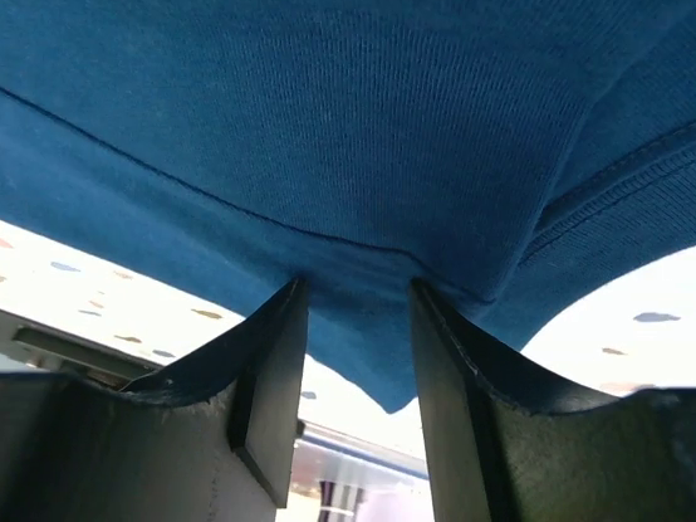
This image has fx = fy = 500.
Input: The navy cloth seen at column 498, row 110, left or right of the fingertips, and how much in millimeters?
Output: 25 millimeters right
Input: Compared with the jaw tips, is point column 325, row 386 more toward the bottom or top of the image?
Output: bottom
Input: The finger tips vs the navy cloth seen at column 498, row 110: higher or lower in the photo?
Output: lower
